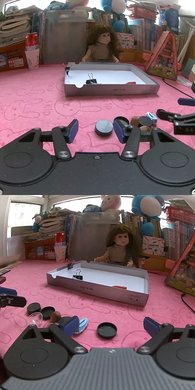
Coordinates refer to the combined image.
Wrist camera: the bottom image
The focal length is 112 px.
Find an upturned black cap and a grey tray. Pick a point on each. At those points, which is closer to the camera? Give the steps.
Upturned black cap: pixel (107, 330), depth ~ 17.9 cm
Grey tray: pixel (99, 286), depth ~ 26.7 cm
Comparison: 17.9 < 26.7
Closer: upturned black cap
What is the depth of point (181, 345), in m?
0.053
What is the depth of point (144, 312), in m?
0.241
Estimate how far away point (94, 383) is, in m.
0.033
